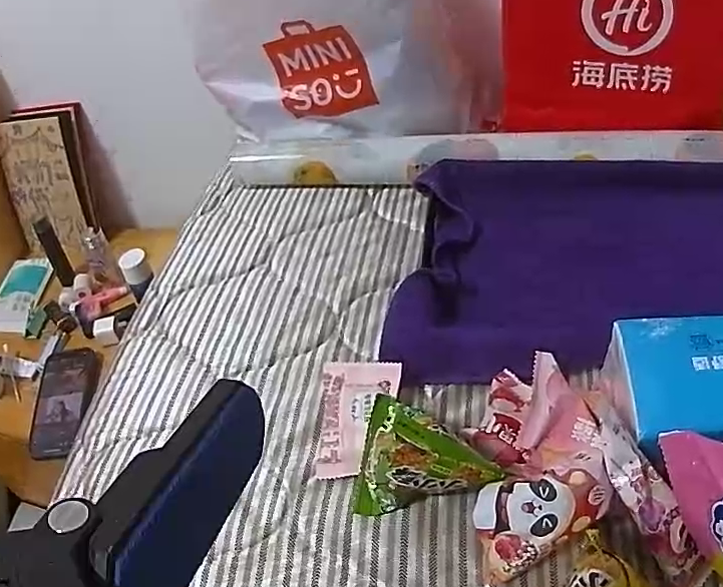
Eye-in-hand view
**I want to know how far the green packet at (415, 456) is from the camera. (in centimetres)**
30.4 cm

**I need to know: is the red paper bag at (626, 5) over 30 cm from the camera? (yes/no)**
yes

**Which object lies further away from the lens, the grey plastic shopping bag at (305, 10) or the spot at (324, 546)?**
the grey plastic shopping bag at (305, 10)

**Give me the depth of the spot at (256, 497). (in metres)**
0.363 m

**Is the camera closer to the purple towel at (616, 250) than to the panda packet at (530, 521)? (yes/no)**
no

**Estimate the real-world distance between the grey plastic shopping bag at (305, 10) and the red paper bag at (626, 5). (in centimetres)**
28.4 cm

